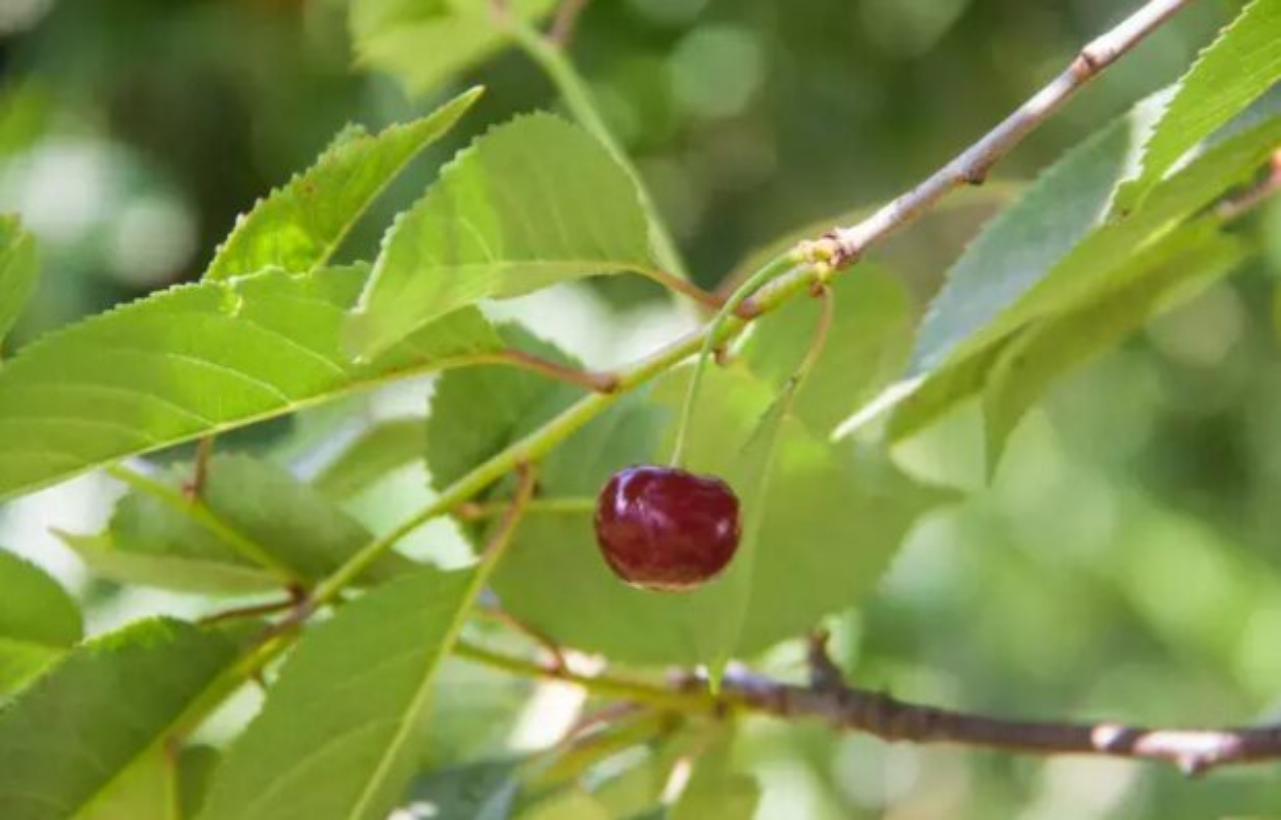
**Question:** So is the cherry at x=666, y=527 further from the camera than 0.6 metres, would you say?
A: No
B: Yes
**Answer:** A

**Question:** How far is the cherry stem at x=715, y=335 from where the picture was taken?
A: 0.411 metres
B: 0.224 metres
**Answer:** A

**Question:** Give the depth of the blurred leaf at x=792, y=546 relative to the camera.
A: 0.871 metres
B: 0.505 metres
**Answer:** B

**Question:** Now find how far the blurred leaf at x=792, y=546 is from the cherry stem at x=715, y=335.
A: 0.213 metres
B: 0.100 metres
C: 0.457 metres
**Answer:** B

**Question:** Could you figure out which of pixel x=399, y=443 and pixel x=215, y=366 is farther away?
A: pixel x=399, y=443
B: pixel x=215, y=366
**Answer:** A

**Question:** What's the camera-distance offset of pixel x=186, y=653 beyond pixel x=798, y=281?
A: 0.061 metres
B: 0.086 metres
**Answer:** A

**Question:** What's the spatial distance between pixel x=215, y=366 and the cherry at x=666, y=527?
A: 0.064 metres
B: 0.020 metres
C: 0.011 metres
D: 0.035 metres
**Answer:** A

